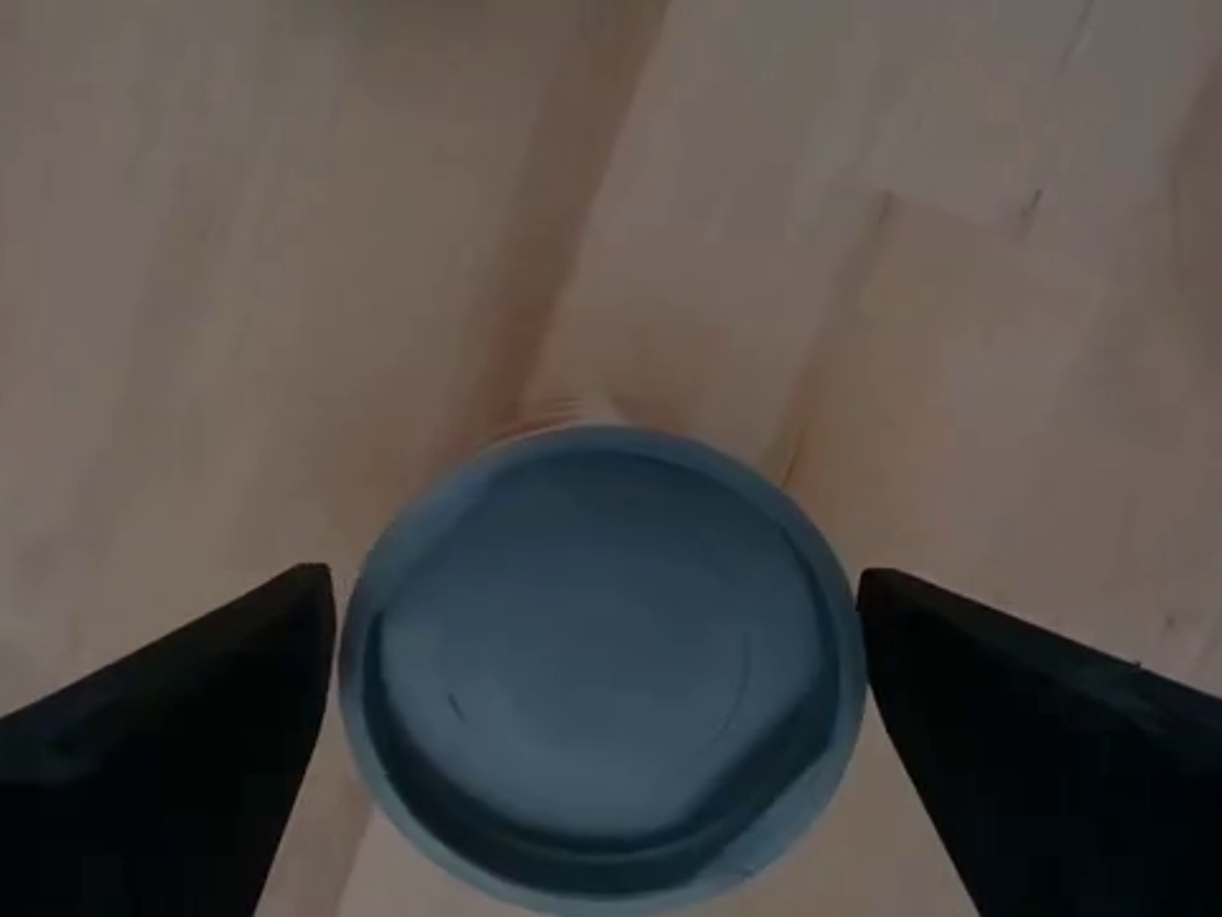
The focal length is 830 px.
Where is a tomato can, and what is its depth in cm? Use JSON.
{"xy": [594, 668], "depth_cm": 10.8}
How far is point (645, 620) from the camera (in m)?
0.107
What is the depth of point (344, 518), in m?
0.163
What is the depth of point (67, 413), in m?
0.162
